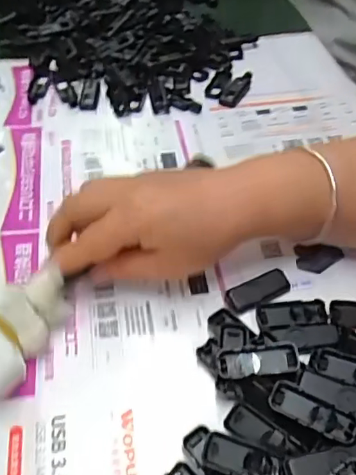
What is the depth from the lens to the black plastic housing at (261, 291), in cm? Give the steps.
Edges: (226, 305), (287, 278)
Real size parallel to the image plane ≈ 4.5 cm
Size in pixels = √((287 − 226)² + (305 − 278)²) = 67 px
Focal length ≈ 510 px
Depth = focal length × real size / size in pixels = 510 × 4.5 / 67 = 34.3 cm
